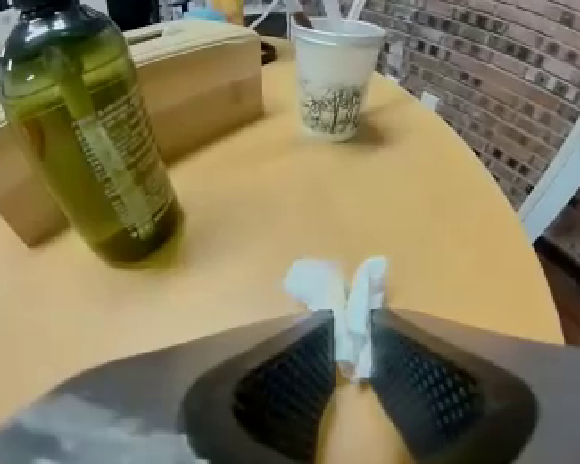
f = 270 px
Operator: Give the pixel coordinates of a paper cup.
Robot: (339,81)
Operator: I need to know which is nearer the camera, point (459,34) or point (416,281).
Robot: Point (416,281).
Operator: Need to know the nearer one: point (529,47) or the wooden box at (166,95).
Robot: The wooden box at (166,95).
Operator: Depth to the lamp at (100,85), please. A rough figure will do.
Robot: No lamp visible.
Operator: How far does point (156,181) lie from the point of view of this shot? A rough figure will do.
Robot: 6 in.
